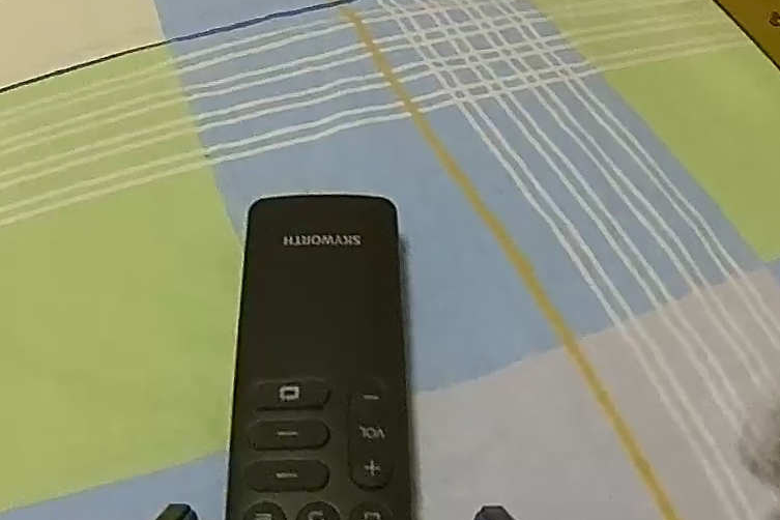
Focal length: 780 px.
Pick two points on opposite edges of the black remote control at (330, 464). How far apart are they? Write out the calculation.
Actual size ≈ 3.7 cm
Opposite edges: (229, 464), (410, 464)
Size in pixels = 410 − 229 = 181 px
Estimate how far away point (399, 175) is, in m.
0.23
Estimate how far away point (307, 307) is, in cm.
17.8
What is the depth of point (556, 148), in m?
0.24
